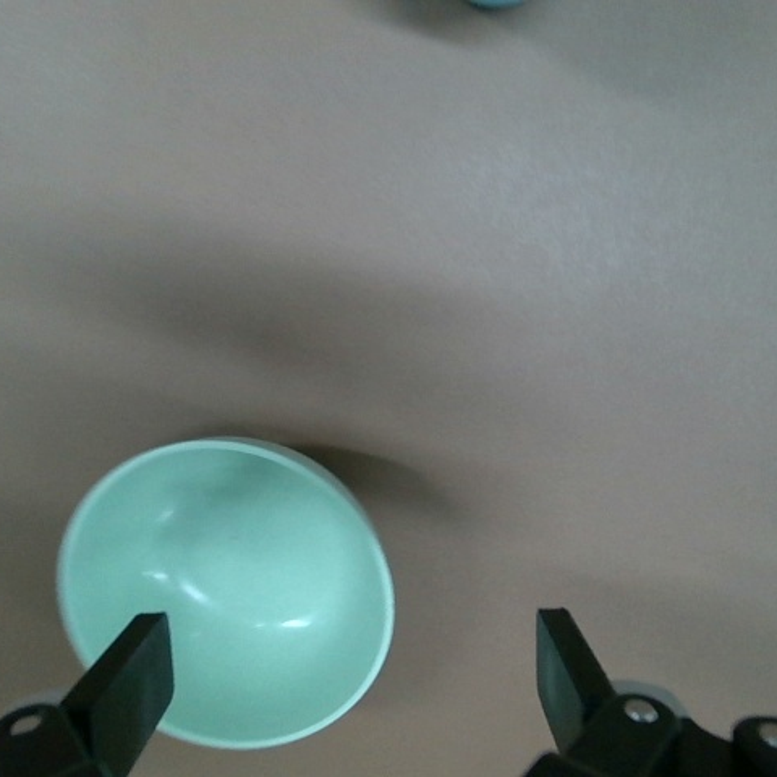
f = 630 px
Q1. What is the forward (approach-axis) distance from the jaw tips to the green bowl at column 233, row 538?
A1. approx. 12.8 cm

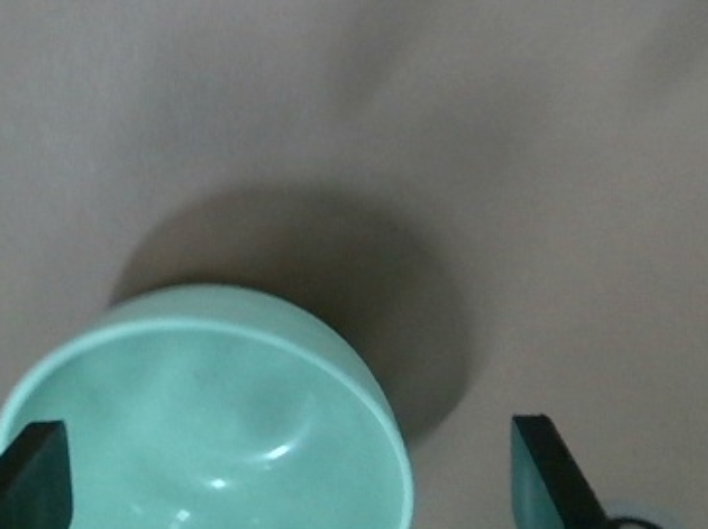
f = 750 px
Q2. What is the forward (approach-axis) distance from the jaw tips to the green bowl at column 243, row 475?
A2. approx. 10.8 cm

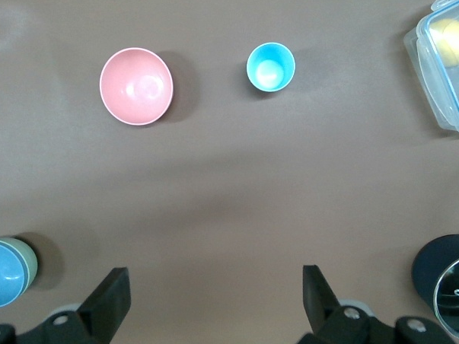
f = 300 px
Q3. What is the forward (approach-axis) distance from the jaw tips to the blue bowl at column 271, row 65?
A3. approx. 39.7 cm

